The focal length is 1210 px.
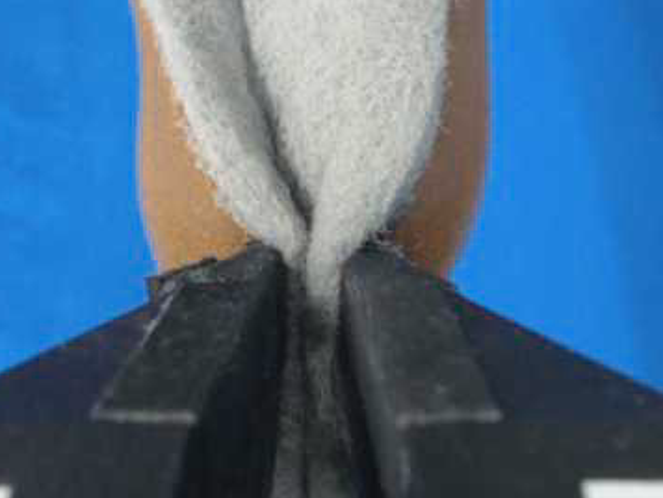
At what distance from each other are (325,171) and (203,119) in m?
0.017

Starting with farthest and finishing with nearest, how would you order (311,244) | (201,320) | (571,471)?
(311,244), (201,320), (571,471)

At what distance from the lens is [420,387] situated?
0.299 ft

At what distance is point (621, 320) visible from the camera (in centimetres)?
30.1

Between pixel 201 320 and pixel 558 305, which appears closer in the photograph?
pixel 201 320

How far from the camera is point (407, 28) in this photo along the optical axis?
15.6 centimetres

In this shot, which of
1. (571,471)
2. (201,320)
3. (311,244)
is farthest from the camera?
(311,244)

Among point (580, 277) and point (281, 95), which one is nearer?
point (281, 95)

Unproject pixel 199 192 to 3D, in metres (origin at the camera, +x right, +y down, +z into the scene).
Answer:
(-0.017, -0.007, 0.159)

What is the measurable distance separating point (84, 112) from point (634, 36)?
0.151 meters

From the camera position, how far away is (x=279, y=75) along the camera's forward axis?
159 millimetres

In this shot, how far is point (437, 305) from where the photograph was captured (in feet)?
0.374

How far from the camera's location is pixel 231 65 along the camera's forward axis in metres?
0.158

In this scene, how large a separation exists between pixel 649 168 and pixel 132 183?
13.5cm

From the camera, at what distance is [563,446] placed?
0.081 meters

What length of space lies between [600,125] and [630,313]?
52 millimetres

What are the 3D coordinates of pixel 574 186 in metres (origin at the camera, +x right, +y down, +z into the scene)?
(0.063, -0.016, 0.313)

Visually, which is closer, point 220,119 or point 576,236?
point 220,119

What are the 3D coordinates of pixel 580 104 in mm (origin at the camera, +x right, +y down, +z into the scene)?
(66, -38, 321)

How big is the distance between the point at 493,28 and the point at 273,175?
0.622 ft

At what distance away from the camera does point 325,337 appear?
153 millimetres

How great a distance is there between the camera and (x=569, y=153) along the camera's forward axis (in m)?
0.317
